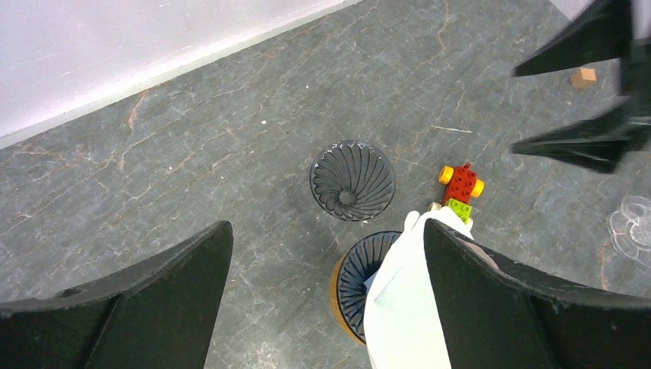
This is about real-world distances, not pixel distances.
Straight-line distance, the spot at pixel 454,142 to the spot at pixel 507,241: 17.2 cm.
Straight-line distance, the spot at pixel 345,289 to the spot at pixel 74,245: 40.9 cm.
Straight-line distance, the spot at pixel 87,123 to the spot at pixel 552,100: 78.1 cm.
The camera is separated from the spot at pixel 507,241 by 49.2 cm.
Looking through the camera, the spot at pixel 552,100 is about 58.7 cm away.
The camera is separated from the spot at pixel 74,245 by 45.2 cm.
